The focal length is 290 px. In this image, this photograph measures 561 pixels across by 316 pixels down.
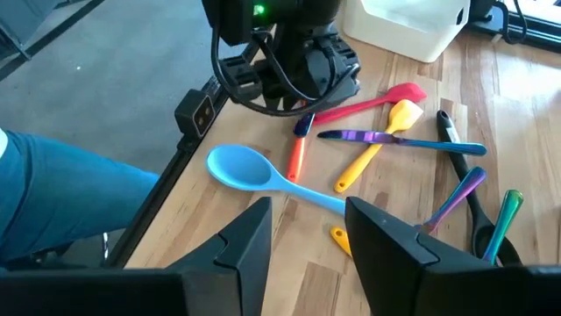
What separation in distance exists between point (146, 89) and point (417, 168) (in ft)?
4.768

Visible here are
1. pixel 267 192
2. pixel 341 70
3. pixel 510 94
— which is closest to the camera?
pixel 341 70

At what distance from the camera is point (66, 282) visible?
33mm

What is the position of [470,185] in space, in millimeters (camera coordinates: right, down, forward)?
(235, 36, 358)

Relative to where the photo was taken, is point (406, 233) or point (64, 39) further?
point (64, 39)

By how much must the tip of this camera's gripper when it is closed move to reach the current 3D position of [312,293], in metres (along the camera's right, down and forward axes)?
(0.018, 0.125, 0.190)

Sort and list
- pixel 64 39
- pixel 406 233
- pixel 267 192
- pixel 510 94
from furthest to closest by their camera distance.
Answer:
pixel 64 39
pixel 510 94
pixel 267 192
pixel 406 233

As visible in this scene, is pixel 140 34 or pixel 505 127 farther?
pixel 140 34

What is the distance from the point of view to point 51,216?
416 mm

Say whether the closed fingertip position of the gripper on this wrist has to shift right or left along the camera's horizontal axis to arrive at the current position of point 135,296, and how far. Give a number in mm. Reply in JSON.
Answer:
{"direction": "left", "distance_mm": 29}

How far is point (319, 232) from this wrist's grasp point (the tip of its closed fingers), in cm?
23.7

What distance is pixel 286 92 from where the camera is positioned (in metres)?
0.329

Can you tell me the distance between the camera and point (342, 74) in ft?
0.969

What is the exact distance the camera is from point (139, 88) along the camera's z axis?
1468 mm

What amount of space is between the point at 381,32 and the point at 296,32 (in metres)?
0.284

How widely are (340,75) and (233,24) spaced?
4.87 inches

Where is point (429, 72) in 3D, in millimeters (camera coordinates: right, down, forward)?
(254, -151, 496)

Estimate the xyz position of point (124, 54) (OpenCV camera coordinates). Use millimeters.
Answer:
(-916, -585, 1593)

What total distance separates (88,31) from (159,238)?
1.923 m

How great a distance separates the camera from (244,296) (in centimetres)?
6.1

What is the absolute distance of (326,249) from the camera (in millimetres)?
324

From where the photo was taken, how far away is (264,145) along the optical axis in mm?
390

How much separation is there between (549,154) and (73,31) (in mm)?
2222

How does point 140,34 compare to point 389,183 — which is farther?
point 140,34

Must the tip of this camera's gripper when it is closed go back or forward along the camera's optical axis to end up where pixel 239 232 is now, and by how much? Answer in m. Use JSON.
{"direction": "back", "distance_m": 0.036}

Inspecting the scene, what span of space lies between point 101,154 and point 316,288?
1303 mm

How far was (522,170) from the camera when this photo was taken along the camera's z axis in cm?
40.2
